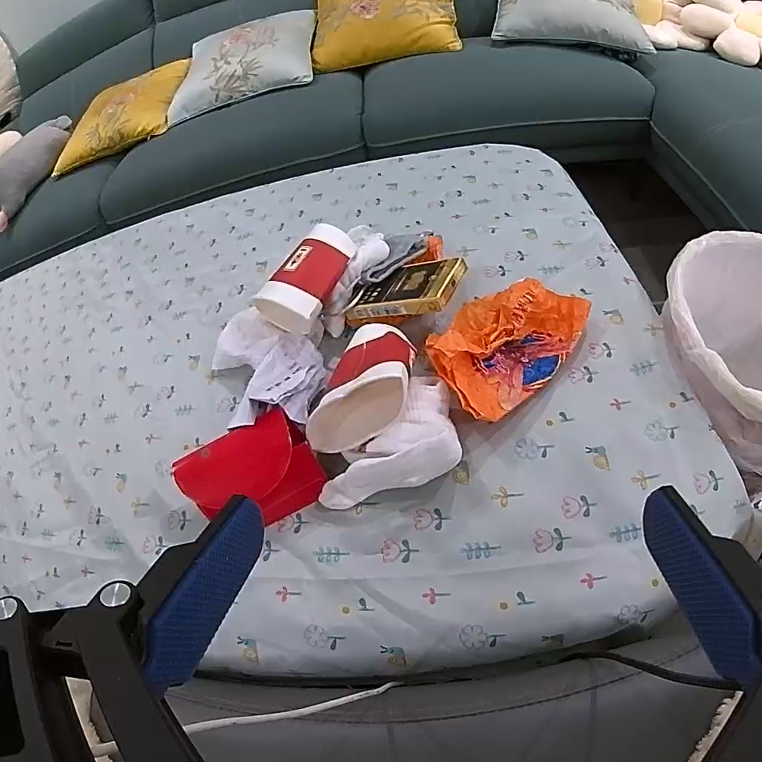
Q: When the red paper box at 251,475 is moved to the orange plastic bag at 509,346, does it go right or left in the photo?
A: right
Q: Looking at the picture, would you say the red paper box at 251,475 is left or right of the small yellow box at 407,293?
A: left
Q: If someone slid the small yellow box at 407,293 over to the white cloth at 403,463, would it travel up or down in the frame?
A: down
Q: If you use the white cloth at 403,463 as a reference, is the red paper box at 251,475 on the left or the right in the photo?
A: left
